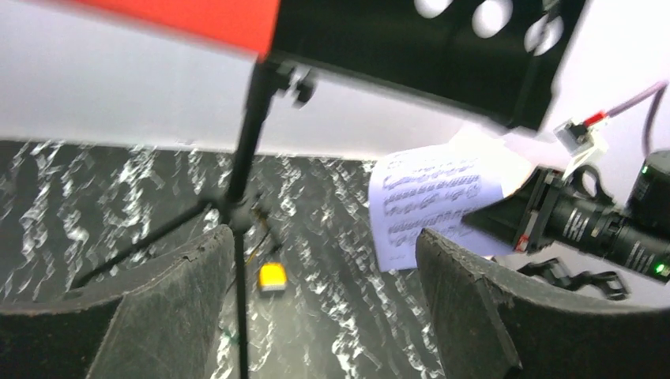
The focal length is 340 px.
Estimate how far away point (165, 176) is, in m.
0.711
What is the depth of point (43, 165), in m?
0.625
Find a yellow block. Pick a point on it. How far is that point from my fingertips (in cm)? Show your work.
Where the fingertips would meet: pixel (323, 233), depth ≈ 14.9 cm
Yellow block: pixel (272, 279), depth ≈ 60.4 cm
Forward = object depth - fingertip depth = 60.4 - 14.9 = 45.5 cm
Right of the fingertips ≈ -9.6 cm
Down from the fingertips ≈ 13.6 cm
Distance = √(forward² + right² + down²) = √(45.5² + (-9.6)² + 13.6²) = 48.4 cm
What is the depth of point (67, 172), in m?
0.633
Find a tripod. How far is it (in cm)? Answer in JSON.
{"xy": [272, 73], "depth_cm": 26.0}
